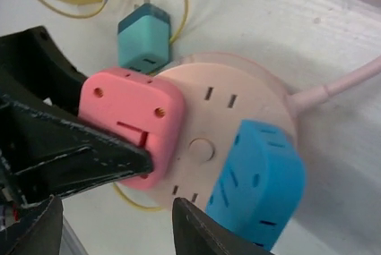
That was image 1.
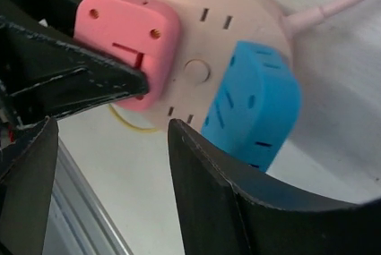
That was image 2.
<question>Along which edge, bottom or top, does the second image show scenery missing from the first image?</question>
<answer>bottom</answer>
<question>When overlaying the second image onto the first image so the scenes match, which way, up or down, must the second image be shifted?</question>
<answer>down</answer>
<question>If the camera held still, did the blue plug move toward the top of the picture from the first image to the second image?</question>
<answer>yes</answer>
